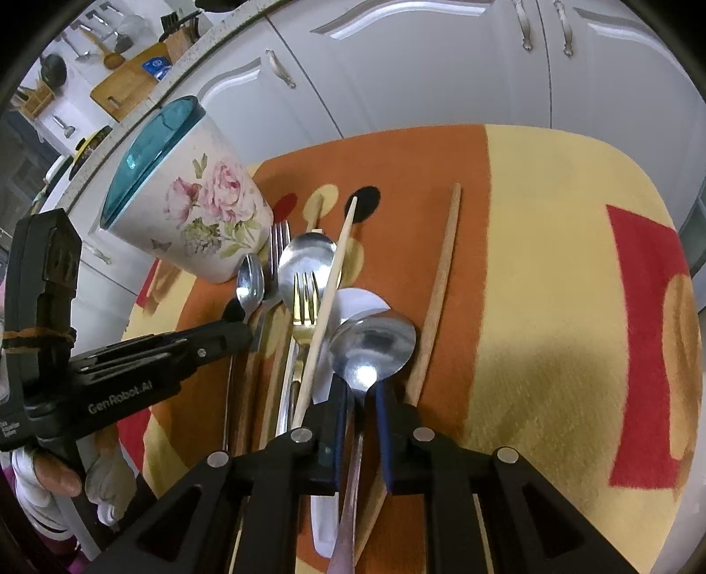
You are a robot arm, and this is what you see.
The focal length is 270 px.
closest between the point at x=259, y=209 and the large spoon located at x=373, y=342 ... The large spoon located at x=373, y=342
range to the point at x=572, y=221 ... 12 cm
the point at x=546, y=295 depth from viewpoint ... 11 cm
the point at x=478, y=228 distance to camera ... 14 cm
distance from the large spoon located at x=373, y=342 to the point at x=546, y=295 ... 9 cm
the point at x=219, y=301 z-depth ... 21 cm
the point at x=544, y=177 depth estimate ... 13 cm
